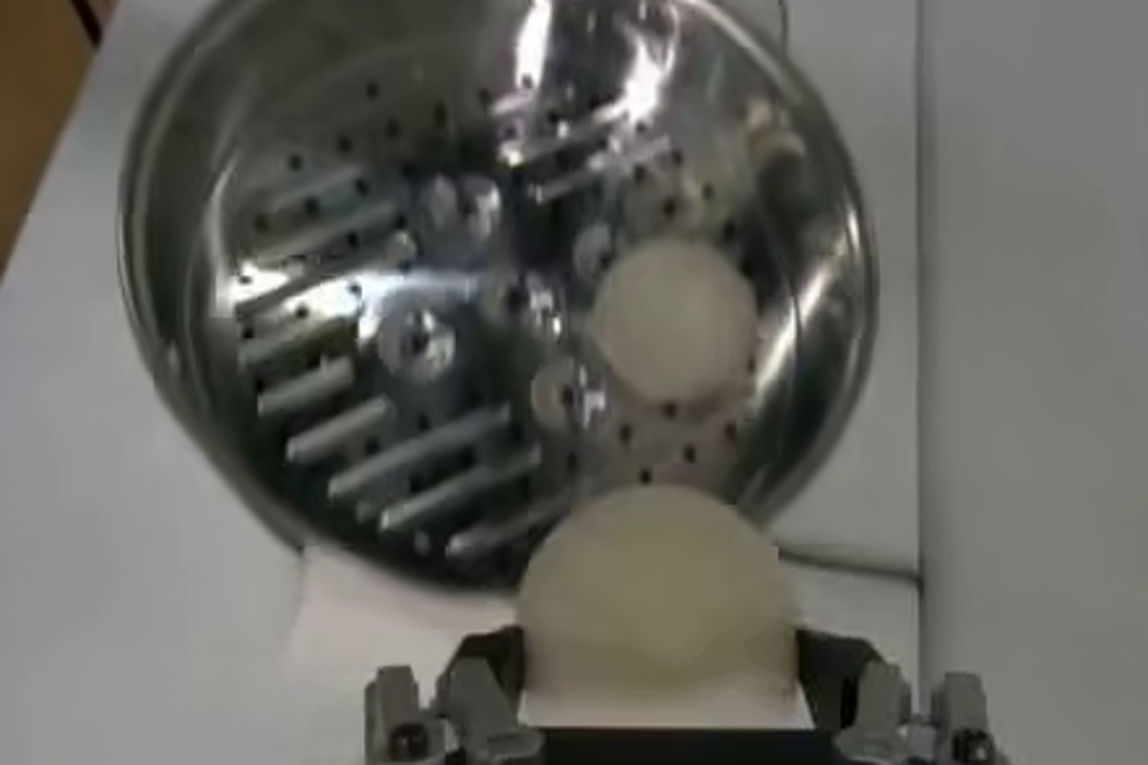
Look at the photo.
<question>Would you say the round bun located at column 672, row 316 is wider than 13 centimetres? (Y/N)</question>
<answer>N</answer>
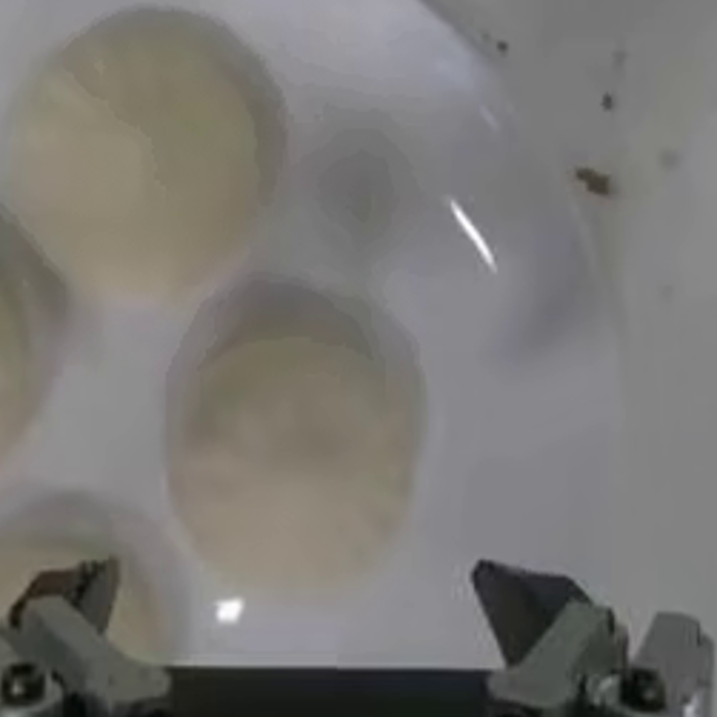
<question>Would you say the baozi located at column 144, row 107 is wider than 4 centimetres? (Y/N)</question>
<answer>Y</answer>
